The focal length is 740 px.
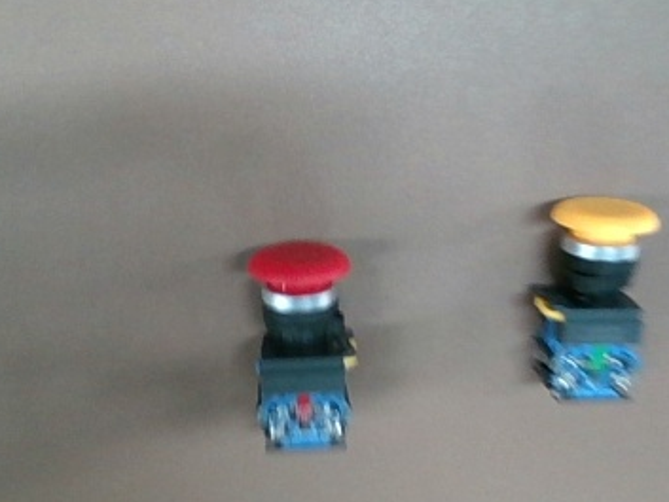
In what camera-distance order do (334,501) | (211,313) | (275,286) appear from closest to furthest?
(275,286), (211,313), (334,501)

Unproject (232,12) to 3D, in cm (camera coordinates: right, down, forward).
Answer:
(-3.7, -8.6, 27.0)

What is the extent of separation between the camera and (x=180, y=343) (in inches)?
11.90

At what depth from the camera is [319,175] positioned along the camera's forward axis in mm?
287

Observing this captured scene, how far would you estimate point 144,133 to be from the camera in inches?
11.02

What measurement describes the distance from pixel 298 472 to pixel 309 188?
12.7cm

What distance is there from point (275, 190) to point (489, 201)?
0.279 ft

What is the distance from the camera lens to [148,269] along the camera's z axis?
0.29 metres

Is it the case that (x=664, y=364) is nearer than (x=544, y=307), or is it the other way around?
(x=544, y=307)

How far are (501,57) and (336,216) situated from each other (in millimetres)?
87

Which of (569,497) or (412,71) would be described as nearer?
(412,71)

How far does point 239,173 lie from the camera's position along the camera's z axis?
0.29m

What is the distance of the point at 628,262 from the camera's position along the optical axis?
0.27 meters

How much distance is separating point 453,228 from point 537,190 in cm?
3.6

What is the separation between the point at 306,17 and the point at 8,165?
0.12 m

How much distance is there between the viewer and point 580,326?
0.913 ft

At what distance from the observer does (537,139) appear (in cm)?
28.8

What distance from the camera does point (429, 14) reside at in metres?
0.27

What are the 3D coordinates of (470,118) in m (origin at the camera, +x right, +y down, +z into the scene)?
(0.053, -0.051, 0.284)

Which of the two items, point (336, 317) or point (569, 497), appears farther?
point (569, 497)

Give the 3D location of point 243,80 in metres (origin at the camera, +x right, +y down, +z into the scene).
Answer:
(-0.034, -0.063, 0.277)

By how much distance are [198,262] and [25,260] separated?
0.07m

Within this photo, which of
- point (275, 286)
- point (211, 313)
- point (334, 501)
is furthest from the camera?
point (334, 501)
